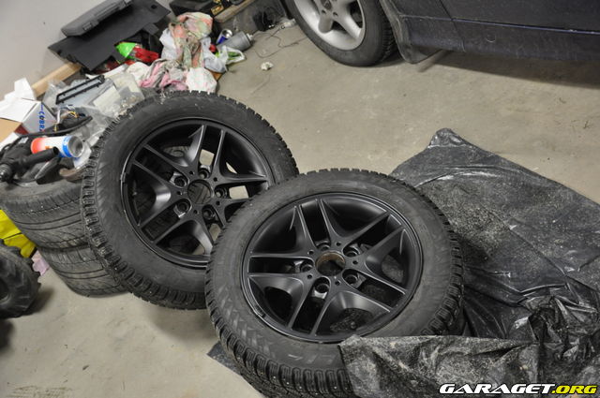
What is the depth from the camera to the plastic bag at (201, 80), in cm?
348.0
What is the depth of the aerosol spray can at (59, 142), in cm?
248.0
